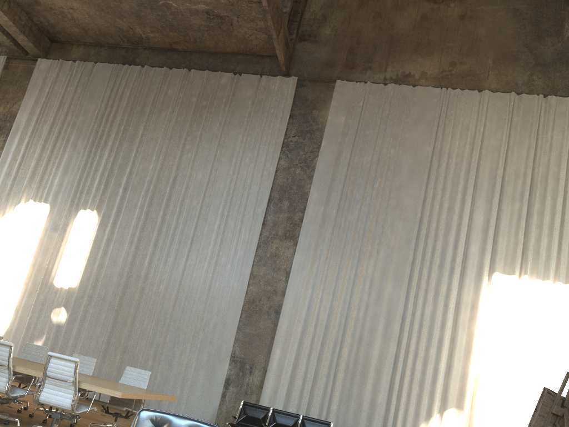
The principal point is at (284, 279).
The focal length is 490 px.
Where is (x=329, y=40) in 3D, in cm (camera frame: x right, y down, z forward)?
(115, -610, 1245)

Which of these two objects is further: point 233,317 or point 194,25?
point 194,25

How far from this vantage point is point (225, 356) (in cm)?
1066

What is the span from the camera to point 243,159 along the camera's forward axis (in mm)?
11856

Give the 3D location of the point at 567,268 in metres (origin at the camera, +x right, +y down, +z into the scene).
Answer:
(5.68, -0.23, 9.80)

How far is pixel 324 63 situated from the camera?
12.3m

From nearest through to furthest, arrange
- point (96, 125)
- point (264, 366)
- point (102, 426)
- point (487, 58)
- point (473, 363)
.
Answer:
point (102, 426) → point (473, 363) → point (264, 366) → point (487, 58) → point (96, 125)

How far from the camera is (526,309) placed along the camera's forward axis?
9.77 meters

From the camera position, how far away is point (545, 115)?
1068 centimetres

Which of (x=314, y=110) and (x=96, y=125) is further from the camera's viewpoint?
(x=96, y=125)

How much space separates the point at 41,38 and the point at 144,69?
135 inches

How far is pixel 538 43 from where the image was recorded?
37.3 feet

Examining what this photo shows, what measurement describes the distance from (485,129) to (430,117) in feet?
4.04

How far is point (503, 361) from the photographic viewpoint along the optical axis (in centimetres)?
955

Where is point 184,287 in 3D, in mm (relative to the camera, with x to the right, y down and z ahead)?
(-2307, 187, 11233)

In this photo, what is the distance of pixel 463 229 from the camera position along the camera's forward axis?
410 inches

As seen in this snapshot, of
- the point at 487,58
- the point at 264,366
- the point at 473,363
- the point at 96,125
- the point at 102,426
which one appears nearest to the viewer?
the point at 102,426

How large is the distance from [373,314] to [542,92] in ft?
21.0

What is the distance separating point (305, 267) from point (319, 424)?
340 cm

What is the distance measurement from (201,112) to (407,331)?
292 inches

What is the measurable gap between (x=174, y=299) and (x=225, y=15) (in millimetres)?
6837

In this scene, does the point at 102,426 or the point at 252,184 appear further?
the point at 252,184

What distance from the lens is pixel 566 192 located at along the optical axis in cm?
1016
